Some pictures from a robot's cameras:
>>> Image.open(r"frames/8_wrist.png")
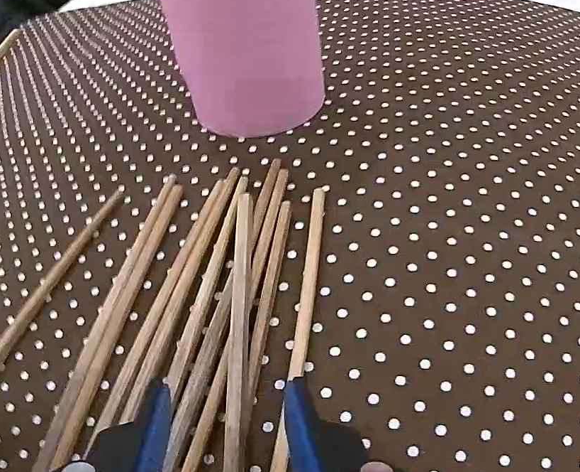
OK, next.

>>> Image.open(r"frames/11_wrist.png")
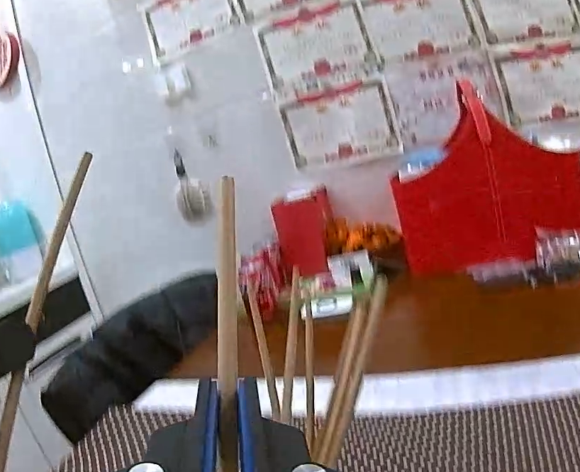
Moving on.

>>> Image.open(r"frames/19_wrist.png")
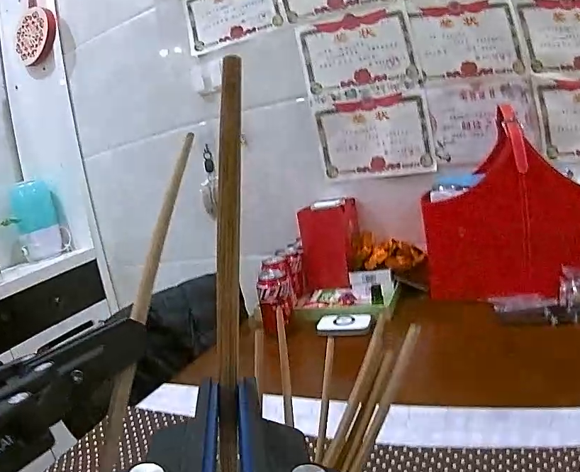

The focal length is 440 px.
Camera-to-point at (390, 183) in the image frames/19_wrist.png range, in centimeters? 103.9 centimetres
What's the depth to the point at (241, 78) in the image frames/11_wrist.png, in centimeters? 109.1 centimetres
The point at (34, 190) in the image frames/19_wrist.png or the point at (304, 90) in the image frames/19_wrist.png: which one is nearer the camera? the point at (304, 90) in the image frames/19_wrist.png
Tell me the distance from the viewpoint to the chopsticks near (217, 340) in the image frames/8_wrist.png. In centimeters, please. 16.3 centimetres
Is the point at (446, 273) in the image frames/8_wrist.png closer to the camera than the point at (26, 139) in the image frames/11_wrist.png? yes
